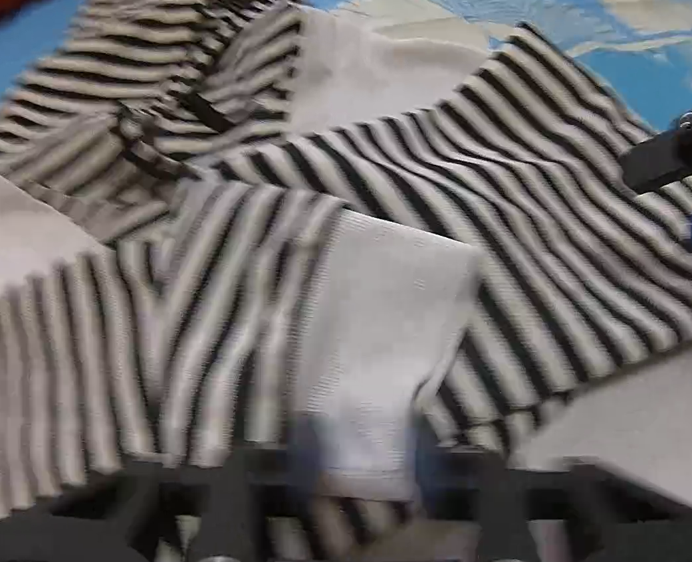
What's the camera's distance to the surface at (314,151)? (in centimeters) 23.5 cm
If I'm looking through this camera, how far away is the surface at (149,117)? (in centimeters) 25.4 cm
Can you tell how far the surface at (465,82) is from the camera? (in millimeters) 262 mm
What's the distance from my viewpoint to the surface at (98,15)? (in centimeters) 37.1 cm
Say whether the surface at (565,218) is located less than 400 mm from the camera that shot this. yep
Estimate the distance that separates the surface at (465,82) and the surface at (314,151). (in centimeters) 10.1 cm
